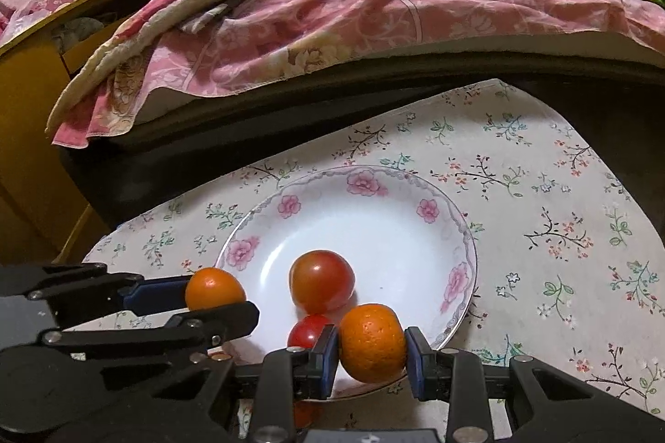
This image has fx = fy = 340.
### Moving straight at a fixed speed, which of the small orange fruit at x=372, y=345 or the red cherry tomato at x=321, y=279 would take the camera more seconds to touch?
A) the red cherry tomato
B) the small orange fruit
A)

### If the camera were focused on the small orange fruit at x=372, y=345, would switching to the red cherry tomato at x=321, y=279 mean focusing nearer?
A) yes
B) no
B)

